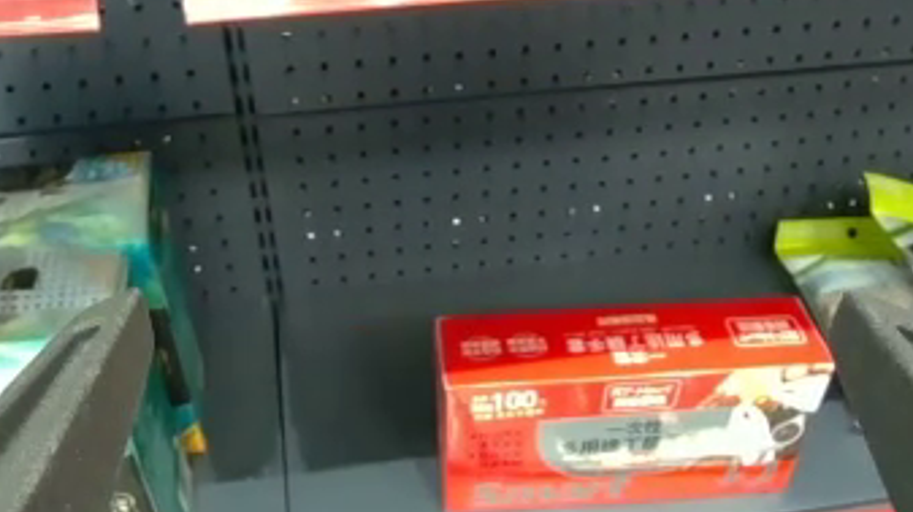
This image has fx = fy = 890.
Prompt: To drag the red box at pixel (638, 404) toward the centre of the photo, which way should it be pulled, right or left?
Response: left

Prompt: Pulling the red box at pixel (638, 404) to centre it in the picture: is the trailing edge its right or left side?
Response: right

